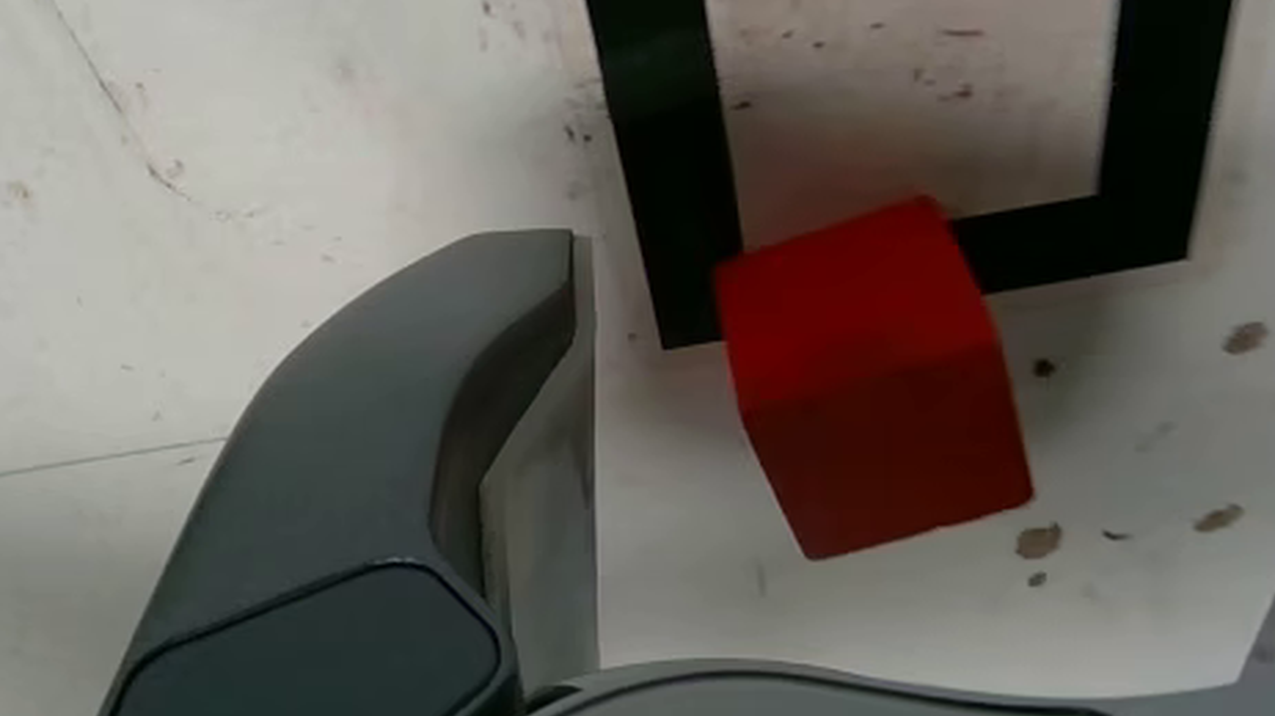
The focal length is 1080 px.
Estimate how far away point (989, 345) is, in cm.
15.8
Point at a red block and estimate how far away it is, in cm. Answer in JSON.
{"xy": [871, 375], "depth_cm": 16.2}
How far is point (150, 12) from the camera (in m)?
0.163
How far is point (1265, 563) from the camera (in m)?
0.255
